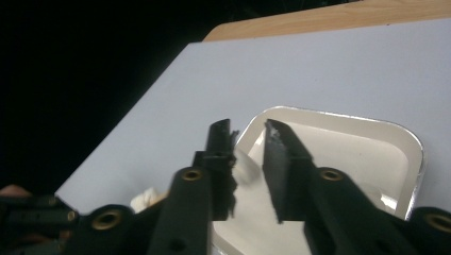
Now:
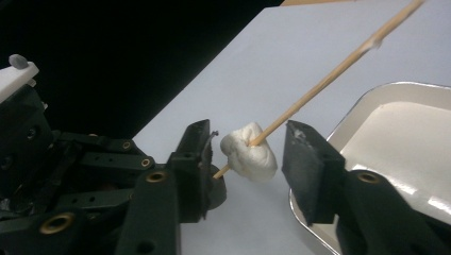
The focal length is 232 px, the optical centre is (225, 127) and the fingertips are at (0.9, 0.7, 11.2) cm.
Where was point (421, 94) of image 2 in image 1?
[290, 115]
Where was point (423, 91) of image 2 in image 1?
[290, 113]
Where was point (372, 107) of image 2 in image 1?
[260, 130]
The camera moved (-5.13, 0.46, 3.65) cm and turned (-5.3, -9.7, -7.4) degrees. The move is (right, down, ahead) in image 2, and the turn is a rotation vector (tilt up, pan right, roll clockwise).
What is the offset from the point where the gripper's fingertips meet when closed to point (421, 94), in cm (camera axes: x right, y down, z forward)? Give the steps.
In image 1: (290, 115)
Lens distortion: small
Corrected for the turn = (290, 115) rotated by (5.3, 9.7, 7.4) degrees = (338, 104)
Shift in x = 338 - 421 = -83 px
Pixels from centre = 338 - 225 = 113 px
Depth = (focal length * move right - pixels from centre * move ahead) / shift = (232 * (-5.13) - 113 * 3.65) / (-83) = (-1190.16 - 412.45) / (-83) = -1602.61 / (-83) = 19.3 cm
Right of the camera ~ 16.5 cm
Down from the camera ~ -2.8 cm
From the fingertips = (right, down, depth) - fingertips = (16.5, -2.8, 19.3) - (0.9, 0.7, 11.2) = (15.6, -3.5, 8.1) cm
Is that point where the fingertips would close? no
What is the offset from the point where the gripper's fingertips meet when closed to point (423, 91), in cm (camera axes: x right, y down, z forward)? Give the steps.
In image 1: (290, 113)
Lens distortion: small
Corrected for the turn = (290, 113) rotated by (5.3, 9.7, 7.4) degrees = (338, 101)
Shift in x = 338 - 423 = -85 px
Pixels from centre = 338 - 225 = 113 px
Depth = (focal length * move right - pixels from centre * move ahead) / shift = (232 * (-5.13) - 113 * 3.65) / (-85) = (-1190.16 - 412.45) / (-85) = -1602.61 / (-85) = 18.9 cm
Right of the camera ~ 16.4 cm
Down from the camera ~ -2.9 cm
From the fingertips = (right, down, depth) - fingertips = (16.4, -2.9, 18.9) - (0.9, 0.7, 11.2) = (15.5, -3.6, 7.7) cm
Is that point where the fingertips would close? no
